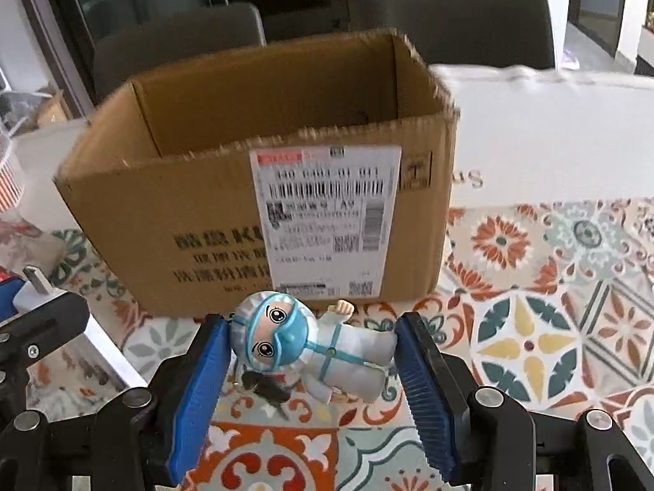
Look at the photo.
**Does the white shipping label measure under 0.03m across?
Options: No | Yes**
No

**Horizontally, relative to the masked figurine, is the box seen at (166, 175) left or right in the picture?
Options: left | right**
left

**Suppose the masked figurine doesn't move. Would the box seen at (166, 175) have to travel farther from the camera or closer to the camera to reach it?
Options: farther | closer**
closer

